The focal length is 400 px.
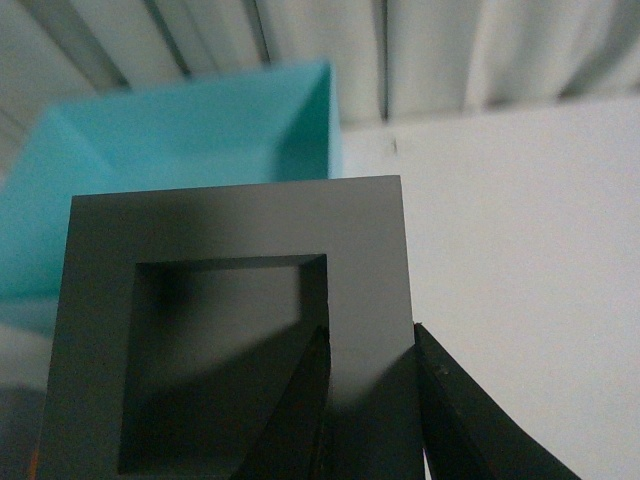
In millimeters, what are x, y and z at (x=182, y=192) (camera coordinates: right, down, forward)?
(-34, -13, 99)

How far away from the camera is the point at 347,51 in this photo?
377 millimetres

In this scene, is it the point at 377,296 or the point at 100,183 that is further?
the point at 100,183

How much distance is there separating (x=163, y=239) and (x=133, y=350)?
0.03 m

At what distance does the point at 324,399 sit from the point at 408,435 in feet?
0.07

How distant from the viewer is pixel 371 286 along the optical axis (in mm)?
90

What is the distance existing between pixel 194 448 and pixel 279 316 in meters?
0.04

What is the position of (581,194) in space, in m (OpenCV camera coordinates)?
(0.244, -0.047, 0.369)

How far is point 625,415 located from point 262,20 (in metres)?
0.42

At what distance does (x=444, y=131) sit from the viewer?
437 mm

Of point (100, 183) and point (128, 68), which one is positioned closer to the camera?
point (128, 68)

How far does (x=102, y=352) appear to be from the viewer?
0.09 m

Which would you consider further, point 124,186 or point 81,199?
point 124,186

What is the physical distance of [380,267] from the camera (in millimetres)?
91

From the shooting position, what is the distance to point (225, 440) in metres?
0.10

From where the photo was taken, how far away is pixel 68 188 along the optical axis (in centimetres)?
43.2

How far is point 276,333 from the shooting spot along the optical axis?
10.3 cm
